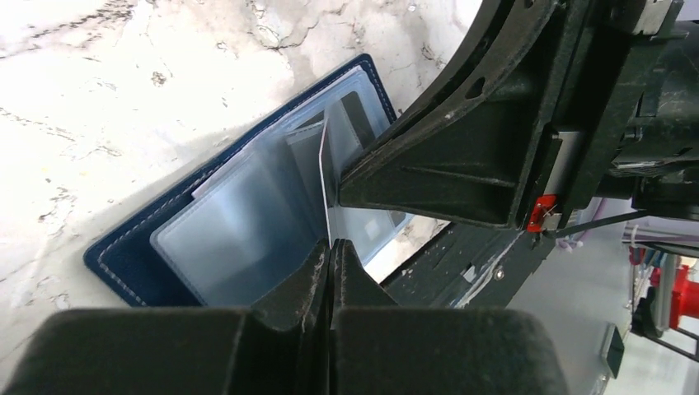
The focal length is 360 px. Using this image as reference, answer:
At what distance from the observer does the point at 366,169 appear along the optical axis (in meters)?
0.162

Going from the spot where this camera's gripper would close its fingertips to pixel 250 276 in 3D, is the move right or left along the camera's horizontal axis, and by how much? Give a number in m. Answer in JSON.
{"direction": "left", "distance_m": 0.039}

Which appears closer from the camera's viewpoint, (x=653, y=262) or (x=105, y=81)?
(x=105, y=81)

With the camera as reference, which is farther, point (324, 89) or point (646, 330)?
point (646, 330)

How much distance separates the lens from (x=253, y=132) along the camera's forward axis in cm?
15.9

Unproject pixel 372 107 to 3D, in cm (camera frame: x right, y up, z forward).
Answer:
(1.1, 5.3, 20.2)

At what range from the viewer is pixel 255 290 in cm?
16.6

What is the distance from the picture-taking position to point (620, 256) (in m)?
0.657

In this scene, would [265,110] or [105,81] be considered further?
[265,110]

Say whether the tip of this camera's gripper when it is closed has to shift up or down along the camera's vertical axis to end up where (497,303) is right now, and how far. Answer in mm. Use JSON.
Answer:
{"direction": "down", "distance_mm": 78}

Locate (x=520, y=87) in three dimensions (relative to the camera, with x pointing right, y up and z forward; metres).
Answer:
(0.060, 0.041, 0.126)

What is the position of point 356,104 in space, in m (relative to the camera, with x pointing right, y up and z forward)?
(0.002, 0.053, 0.193)

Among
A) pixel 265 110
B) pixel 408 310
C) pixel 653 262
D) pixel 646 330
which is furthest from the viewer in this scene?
pixel 646 330

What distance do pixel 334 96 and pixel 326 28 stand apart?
3.4 cm

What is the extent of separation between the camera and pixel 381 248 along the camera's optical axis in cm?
22.1

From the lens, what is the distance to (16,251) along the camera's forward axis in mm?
112

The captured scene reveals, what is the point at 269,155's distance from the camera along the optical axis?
0.538 ft

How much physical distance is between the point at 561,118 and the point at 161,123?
148 mm

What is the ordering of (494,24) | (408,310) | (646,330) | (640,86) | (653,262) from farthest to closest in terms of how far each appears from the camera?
1. (646,330)
2. (653,262)
3. (494,24)
4. (640,86)
5. (408,310)

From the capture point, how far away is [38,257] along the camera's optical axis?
11.5 cm

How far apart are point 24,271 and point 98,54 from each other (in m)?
0.075

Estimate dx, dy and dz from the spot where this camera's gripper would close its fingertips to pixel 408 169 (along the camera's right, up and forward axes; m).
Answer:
(0.032, 0.033, 0.010)

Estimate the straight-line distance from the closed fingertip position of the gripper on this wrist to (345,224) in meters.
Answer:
0.045

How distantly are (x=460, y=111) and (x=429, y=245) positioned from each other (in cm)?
14.5

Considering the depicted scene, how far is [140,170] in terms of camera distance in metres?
0.132

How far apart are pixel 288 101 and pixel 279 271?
0.270 feet

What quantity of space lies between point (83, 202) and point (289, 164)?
0.082 m
